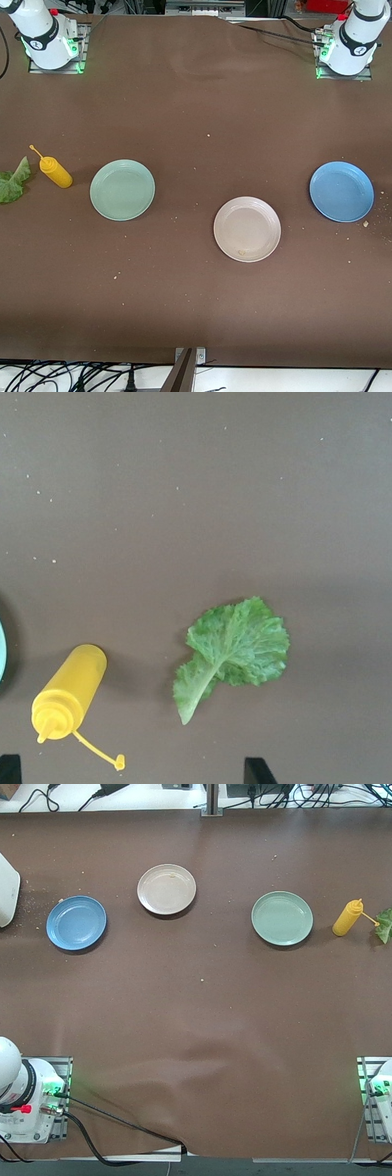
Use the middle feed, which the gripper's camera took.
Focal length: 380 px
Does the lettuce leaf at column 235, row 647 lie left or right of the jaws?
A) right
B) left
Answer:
A
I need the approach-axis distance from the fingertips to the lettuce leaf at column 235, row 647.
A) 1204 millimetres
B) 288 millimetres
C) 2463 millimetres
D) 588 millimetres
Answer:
B
